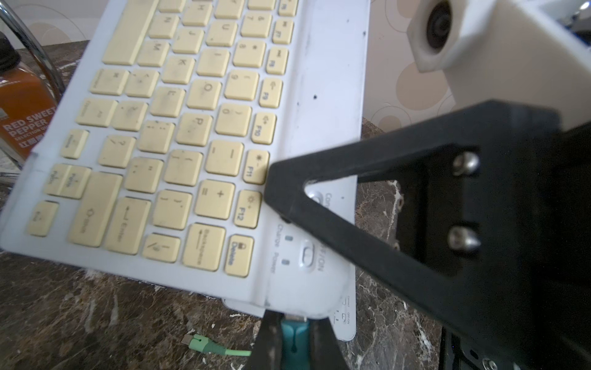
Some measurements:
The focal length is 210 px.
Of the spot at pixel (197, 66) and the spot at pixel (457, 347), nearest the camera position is the spot at pixel (197, 66).
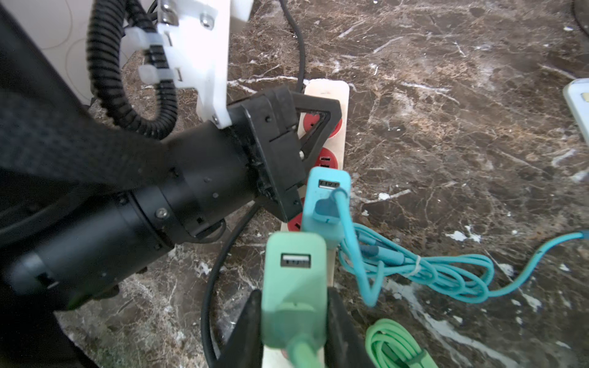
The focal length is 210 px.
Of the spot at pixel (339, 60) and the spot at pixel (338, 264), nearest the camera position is the spot at pixel (338, 264).
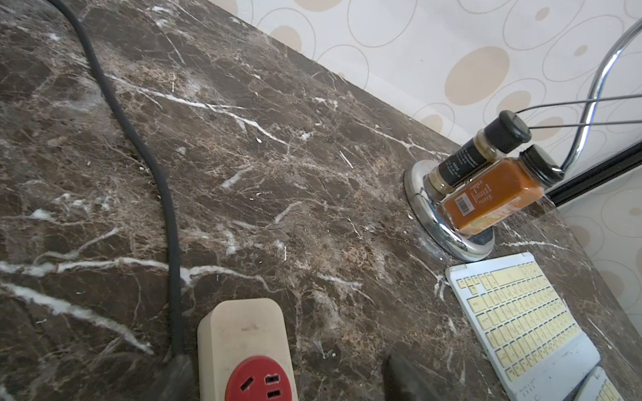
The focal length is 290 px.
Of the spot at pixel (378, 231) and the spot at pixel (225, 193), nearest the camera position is the spot at pixel (225, 193).
